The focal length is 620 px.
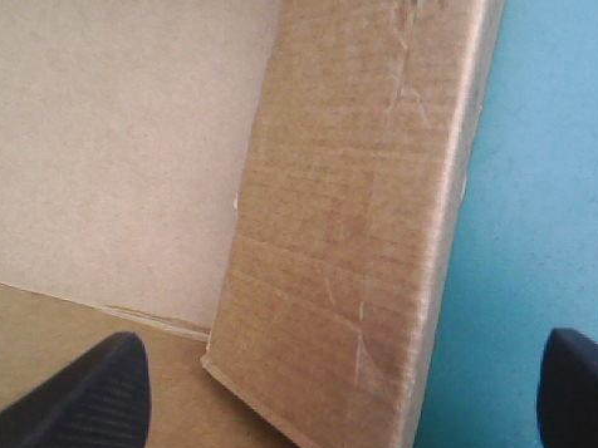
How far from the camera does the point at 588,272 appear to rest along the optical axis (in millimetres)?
233

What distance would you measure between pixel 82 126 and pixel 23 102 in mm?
32

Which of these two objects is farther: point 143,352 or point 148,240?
point 148,240

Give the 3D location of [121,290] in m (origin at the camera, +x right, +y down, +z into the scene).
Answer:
(-0.077, 0.029, 0.277)

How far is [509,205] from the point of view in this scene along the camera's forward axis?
241mm

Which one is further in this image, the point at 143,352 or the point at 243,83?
the point at 243,83

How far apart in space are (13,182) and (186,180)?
0.272ft

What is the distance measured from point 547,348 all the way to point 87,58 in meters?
0.24

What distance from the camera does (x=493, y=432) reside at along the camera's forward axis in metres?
0.24

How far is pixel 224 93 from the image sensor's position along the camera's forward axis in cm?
27.1

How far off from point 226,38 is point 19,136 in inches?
4.18

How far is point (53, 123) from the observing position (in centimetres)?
28.8

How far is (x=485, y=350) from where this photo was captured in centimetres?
24.0

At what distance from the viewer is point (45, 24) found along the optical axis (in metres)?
0.29

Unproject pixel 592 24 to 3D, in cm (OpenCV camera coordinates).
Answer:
(11.5, -7.8, 23.8)

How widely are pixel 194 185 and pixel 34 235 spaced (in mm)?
78

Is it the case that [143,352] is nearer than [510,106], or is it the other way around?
[143,352]

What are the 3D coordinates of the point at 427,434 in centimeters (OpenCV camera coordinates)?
(5.1, 8.3, 24.4)

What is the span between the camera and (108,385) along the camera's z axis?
105mm

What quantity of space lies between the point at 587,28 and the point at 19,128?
24.8 centimetres

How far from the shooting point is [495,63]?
0.25 m
